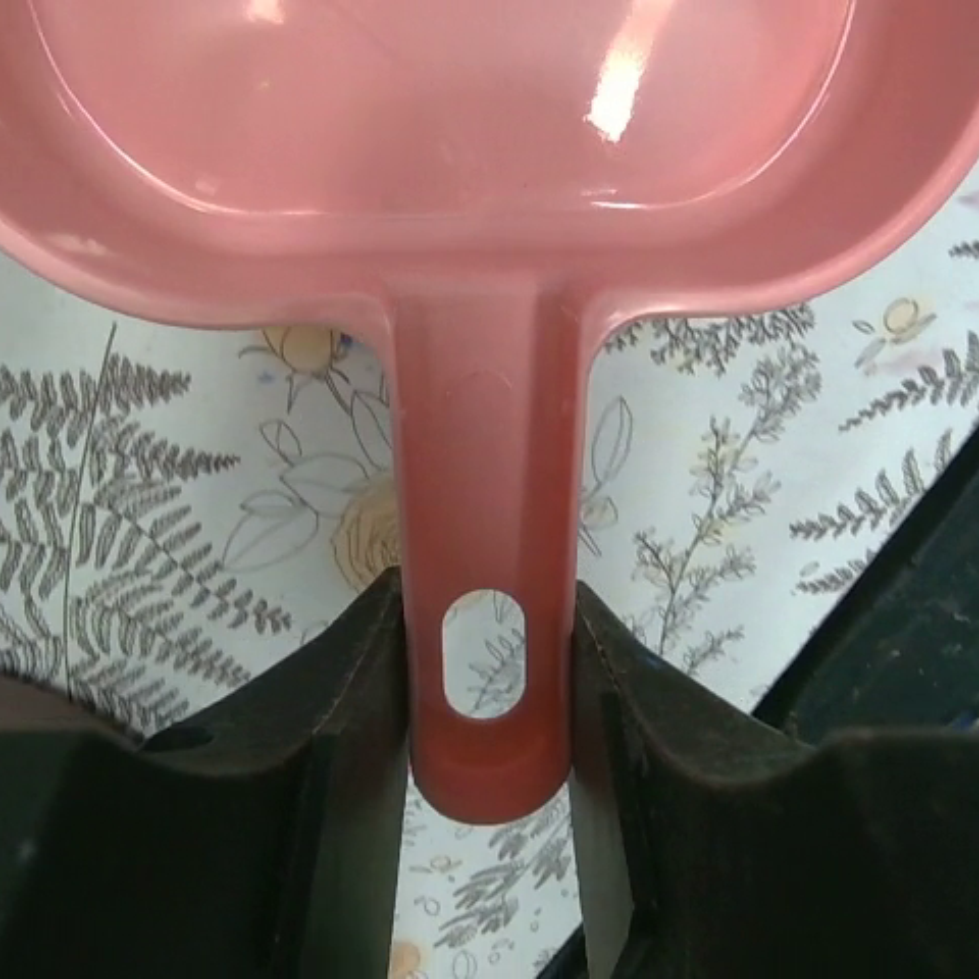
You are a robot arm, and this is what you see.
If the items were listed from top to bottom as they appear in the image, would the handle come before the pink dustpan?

no

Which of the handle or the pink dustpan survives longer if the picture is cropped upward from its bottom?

the pink dustpan

